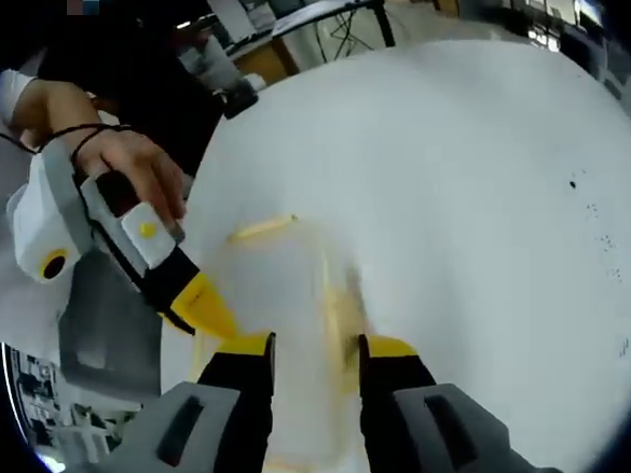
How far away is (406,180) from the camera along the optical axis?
221 mm

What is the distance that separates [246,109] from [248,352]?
55.3 cm

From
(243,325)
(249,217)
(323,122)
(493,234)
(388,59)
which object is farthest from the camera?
(388,59)

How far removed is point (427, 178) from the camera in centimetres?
21.2

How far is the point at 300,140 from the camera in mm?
321

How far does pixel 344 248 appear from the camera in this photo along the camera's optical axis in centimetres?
21.5

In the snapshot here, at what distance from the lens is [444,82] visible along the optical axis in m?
0.27

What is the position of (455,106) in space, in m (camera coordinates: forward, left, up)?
(0.240, -0.200, 0.184)

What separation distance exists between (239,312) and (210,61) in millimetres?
1098

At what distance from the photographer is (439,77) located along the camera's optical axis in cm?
28.3

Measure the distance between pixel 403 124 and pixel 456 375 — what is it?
11.28 inches

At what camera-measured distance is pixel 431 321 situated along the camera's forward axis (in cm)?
15.5

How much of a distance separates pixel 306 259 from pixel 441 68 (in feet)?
1.40

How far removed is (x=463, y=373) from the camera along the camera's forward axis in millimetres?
125

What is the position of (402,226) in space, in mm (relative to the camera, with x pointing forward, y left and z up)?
(201, -81, 9)

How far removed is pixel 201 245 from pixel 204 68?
95.5 cm

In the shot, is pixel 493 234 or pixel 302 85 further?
pixel 302 85

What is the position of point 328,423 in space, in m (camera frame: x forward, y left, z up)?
(0.145, -0.011, -0.158)

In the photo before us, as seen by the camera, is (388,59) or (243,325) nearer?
(243,325)

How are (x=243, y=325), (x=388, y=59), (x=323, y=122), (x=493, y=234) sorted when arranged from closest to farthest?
(x=493, y=234)
(x=243, y=325)
(x=323, y=122)
(x=388, y=59)

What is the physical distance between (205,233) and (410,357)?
313 mm

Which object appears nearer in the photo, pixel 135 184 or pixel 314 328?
pixel 135 184

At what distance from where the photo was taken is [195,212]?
0.35m
